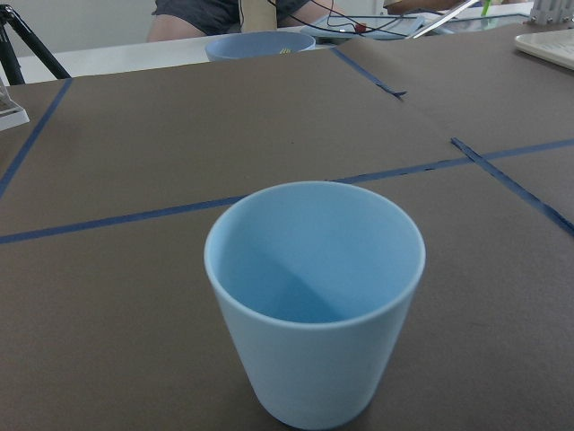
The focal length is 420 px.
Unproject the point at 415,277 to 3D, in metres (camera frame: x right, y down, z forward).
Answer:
(0.042, 0.019, 0.135)

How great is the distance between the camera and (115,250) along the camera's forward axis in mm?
283

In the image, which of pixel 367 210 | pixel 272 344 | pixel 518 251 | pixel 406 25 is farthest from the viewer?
pixel 406 25

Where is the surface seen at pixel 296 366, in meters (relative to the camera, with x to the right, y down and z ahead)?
(0.003, 0.049, 0.139)

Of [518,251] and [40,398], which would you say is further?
[518,251]

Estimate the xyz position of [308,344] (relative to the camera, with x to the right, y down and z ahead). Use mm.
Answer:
(7, 39, 129)

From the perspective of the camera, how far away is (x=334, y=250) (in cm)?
19.0

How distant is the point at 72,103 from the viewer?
0.526 meters

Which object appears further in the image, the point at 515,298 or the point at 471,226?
the point at 471,226

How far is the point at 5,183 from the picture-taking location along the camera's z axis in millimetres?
367

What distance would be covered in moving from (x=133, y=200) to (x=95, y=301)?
107mm

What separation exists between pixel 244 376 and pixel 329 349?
0.281 ft

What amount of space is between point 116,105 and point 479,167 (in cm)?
41.6

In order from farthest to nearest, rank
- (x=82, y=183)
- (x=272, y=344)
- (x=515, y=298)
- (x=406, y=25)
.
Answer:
(x=406, y=25) > (x=82, y=183) > (x=515, y=298) > (x=272, y=344)

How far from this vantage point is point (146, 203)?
330mm

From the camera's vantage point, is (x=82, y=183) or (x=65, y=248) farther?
(x=82, y=183)

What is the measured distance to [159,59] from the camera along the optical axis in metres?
1.051

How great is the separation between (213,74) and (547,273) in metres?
0.491

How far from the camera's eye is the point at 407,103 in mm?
466

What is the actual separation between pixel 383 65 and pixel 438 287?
433 mm

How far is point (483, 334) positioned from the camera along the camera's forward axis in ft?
0.696

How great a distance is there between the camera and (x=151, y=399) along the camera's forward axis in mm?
194

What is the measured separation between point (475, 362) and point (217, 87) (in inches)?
18.04
